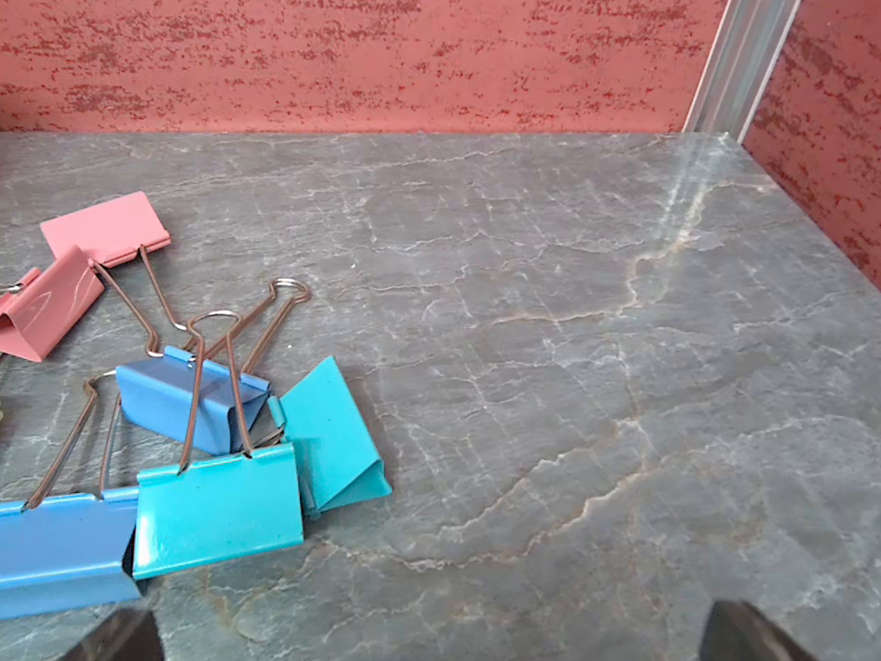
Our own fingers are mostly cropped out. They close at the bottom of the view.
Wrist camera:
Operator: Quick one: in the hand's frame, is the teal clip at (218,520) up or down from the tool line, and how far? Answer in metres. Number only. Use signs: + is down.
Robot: 0.054
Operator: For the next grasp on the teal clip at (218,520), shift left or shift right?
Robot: left
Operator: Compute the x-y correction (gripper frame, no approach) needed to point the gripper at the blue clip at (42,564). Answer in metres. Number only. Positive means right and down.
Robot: [-0.117, 0.056]
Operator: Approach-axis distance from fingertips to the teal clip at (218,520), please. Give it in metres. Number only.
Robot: 0.079
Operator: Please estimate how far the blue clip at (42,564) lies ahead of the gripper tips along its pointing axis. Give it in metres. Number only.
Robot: 0.064
